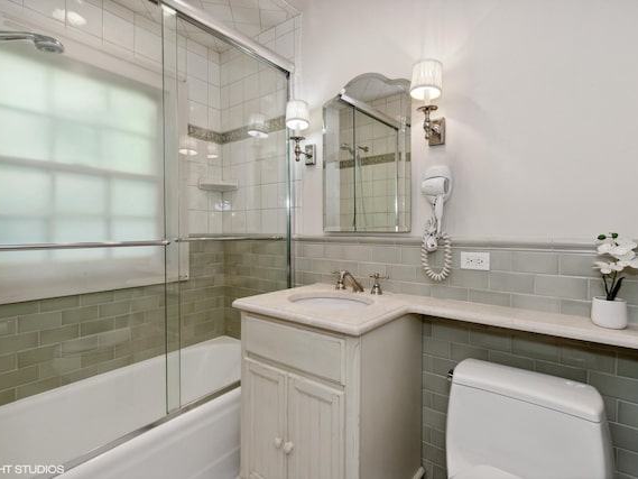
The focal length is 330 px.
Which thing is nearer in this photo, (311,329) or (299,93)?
(311,329)

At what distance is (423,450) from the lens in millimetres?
1545

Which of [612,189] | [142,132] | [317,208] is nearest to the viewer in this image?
[612,189]

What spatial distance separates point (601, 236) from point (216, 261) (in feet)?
6.23

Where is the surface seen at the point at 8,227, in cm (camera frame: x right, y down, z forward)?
(-127, -5, 139)

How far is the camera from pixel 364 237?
1.82 m

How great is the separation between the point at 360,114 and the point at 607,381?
5.27 feet

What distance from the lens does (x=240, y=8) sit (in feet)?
6.81

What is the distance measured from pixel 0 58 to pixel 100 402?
1.60m

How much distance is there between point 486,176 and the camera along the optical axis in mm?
1405

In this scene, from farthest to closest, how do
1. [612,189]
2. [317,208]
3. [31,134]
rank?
[317,208]
[31,134]
[612,189]

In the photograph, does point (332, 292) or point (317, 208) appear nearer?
point (332, 292)

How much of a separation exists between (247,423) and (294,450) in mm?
291

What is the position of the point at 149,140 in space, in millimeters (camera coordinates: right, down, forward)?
(-876, -513, 1730)

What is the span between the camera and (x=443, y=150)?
5.00 feet

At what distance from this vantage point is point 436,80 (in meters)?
1.41

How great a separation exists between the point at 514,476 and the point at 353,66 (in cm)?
197

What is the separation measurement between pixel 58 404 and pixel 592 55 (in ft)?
8.95

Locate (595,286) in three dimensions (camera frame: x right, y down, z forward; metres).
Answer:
(1.03, 0.17, 1.17)

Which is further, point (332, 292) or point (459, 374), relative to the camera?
point (332, 292)

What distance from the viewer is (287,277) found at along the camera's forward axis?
7.09ft

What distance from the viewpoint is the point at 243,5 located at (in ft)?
6.69

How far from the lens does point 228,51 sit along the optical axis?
2024mm
